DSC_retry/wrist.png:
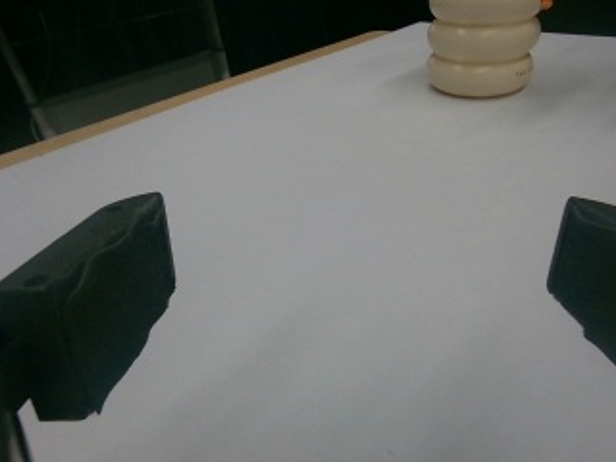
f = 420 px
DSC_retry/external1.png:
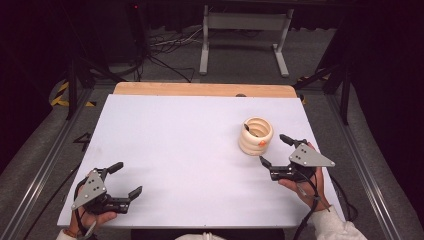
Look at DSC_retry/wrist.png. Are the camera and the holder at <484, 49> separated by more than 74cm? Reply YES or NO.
NO.
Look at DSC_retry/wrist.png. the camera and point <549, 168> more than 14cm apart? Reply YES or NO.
YES.
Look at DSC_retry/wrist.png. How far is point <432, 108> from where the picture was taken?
About 39.6cm.
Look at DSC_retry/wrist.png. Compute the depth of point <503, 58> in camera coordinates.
About 37.1cm.
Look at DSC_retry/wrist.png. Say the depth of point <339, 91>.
About 46.3cm.
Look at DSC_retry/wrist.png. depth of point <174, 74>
About 178.9cm.
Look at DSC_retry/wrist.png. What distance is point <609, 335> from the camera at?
About 7.3cm.
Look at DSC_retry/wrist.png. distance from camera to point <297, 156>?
About 34.1cm.
